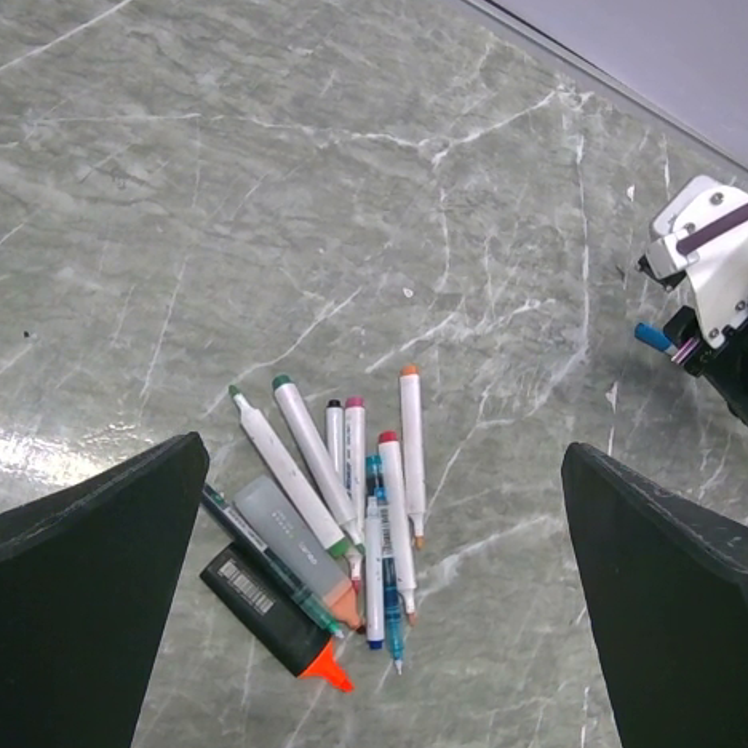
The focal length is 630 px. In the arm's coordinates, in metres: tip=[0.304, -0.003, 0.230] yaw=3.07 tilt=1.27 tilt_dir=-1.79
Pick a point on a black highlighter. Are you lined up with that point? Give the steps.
Black highlighter: at (267, 603)
Spot straight below the gripper: (234, 538)
Offset right in the picture ≈ 0.020 m
Offset up in the picture ≈ -0.032 m
Picture right, in the arm's axes = (cos(yaw), sin(yaw)) = (cos(3.07), sin(3.07)) = (-0.997, 0.072)
Picture up, in the arm's axes = (-sin(yaw), cos(yaw)) = (-0.072, -0.997)
Move = offset right × picture right + offset up × picture up = 0.020 × (-0.997, 0.072) + (-0.032) × (-0.072, -0.997) = (-0.018, 0.033) m
Goal = tip + move = (0.304, -0.003) + (-0.018, 0.033) = (0.286, 0.030) m
Distance to move = √((-0.018)² + 0.033²) = 0.038 m
Lined up (within 0.02 m)? 0.038 ≥ 0.02, so no
